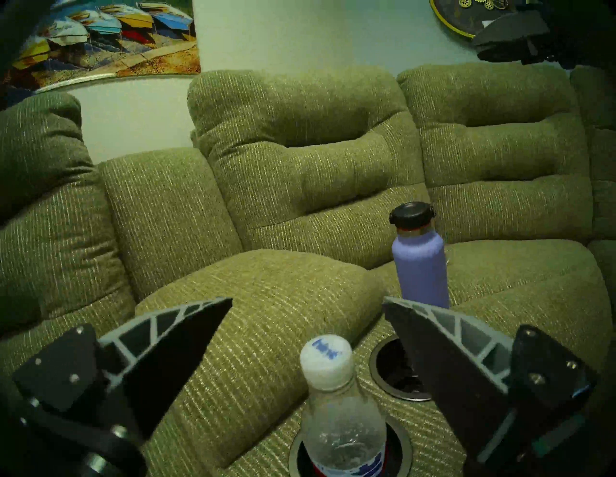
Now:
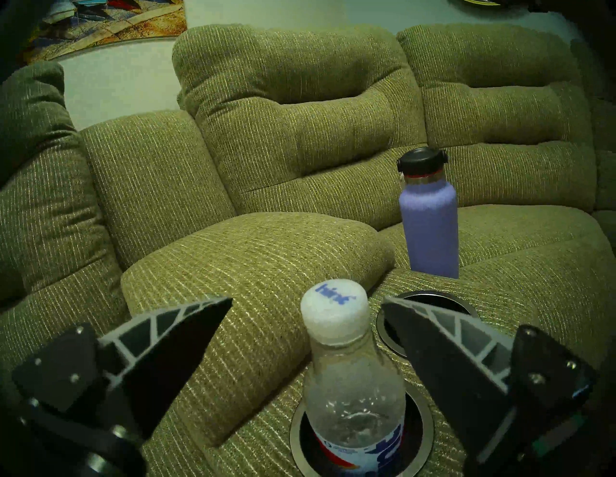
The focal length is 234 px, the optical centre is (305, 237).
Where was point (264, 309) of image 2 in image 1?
[269, 350]
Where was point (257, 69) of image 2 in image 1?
[266, 115]
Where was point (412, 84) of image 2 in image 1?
[411, 126]
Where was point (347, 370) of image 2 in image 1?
[336, 408]
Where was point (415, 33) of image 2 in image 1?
[414, 75]
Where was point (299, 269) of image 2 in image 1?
[300, 313]
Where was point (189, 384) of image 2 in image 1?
[203, 412]
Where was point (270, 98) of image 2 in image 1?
[277, 142]
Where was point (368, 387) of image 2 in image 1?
[354, 422]
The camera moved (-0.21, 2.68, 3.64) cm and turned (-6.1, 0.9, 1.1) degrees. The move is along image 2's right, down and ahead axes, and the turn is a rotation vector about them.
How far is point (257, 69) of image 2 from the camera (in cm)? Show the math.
In image 1: (266, 115)
Lens distortion: too large to triangulate
Estimated depth ≈ 53.2 cm
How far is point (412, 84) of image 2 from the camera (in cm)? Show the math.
In image 1: (411, 126)
Lens distortion: too large to triangulate
Estimated depth ≈ 68.0 cm
